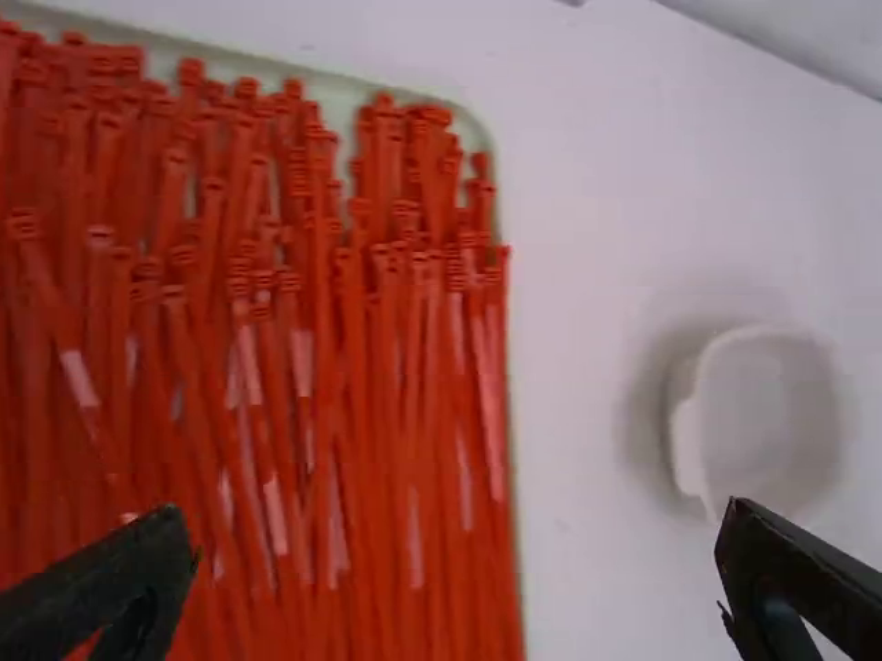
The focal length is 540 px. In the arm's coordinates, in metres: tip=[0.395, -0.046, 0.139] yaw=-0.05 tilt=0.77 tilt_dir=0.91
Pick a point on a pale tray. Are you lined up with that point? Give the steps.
Pale tray: at (338, 103)
Spot straight below the gripper: (275, 464)
Offset right in the picture ≈ 0.021 m
Offset up in the picture ≈ 0.174 m
Picture right, in the arm's axes = (cos(yaw), sin(yaw)) = (cos(-0.05), sin(-0.05)) = (0.999, -0.050)
Picture up, in the arm's axes = (-sin(yaw), cos(yaw)) = (0.050, 0.999)
Move = offset right × picture right + offset up × picture up = 0.021 × (0.999, -0.050) + 0.174 × (0.050, 0.999) = (0.030, 0.173) m
Target = tip + move = (0.395, -0.046) + (0.030, 0.173) = (0.425, 0.127) m
Length of the move = √(0.030² + 0.173²) = 0.176 m
Lined up (within 0.02 m)? 0.176 ≥ 0.02, so no
